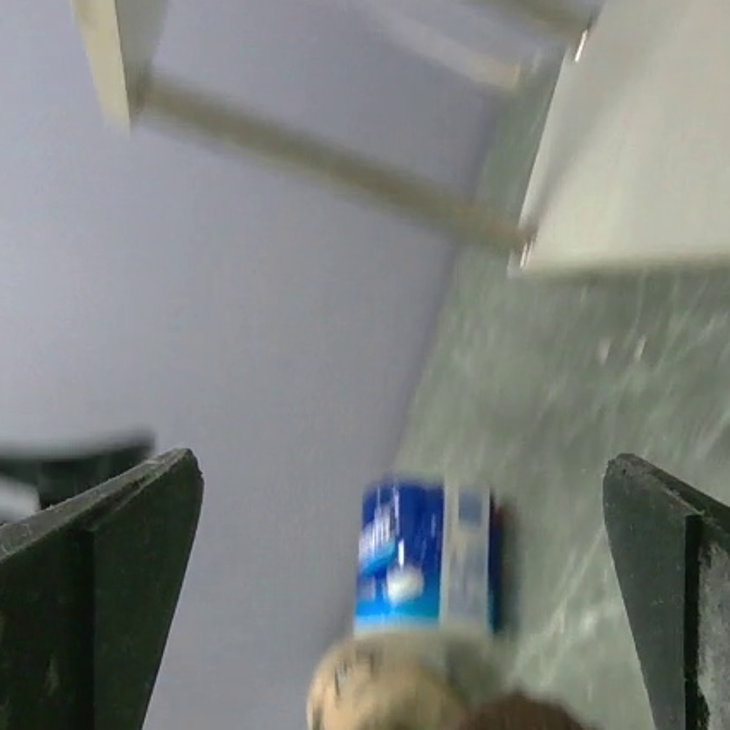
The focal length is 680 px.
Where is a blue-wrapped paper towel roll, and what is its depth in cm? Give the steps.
Position in the image: (428, 541)
Opposite edges: (424, 630), (434, 481)
Apparent span = √((434 − 424)² + (630 − 481)²) = 149 px
Physical span ≈ 10.7 cm
Depth = focal length × physical span / apparent span = 680 × 10.7 / 149 = 48.8 cm
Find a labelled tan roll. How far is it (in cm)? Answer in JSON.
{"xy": [375, 696], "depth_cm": 49.4}
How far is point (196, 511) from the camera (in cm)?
14.8
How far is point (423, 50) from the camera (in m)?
0.758
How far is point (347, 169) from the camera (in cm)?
43.2
